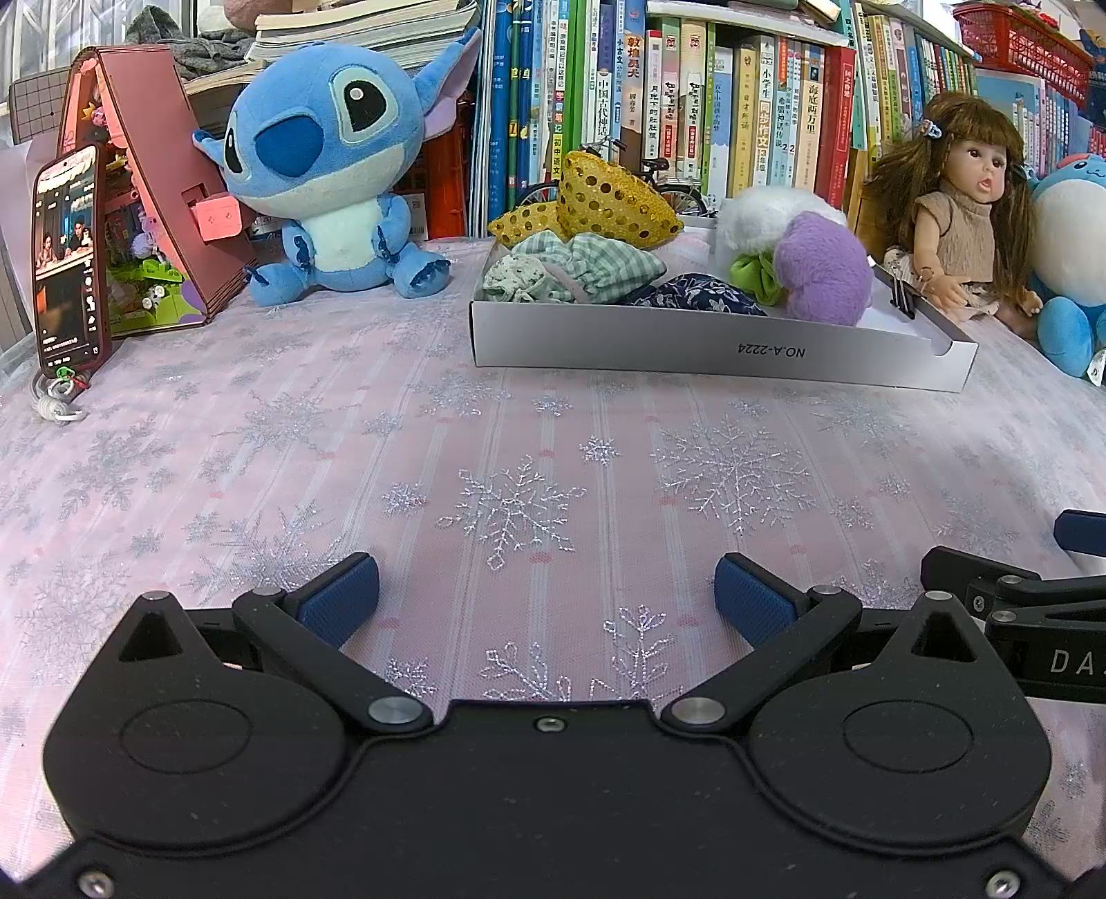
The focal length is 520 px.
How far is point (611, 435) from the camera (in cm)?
21.0
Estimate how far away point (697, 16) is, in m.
0.334
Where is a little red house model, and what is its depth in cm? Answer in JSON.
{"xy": [149, 180], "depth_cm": 25.1}
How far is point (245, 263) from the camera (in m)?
0.367
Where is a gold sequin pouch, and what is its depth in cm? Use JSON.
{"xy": [612, 205], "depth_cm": 26.5}
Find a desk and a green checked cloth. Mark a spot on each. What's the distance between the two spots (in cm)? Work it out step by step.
Desk: pixel (526, 443), depth ~ 20.5 cm
Green checked cloth: pixel (581, 267), depth ~ 26.5 cm
Offset in the image plane ~ 9.6 cm
Depth offset = 26.5 - 20.5 = 6.0 cm
Distance = sqrt(offset in the image plane**2 + depth offset**2) = sqrt(9.6**2 + 6.0**2) = 11.3 cm
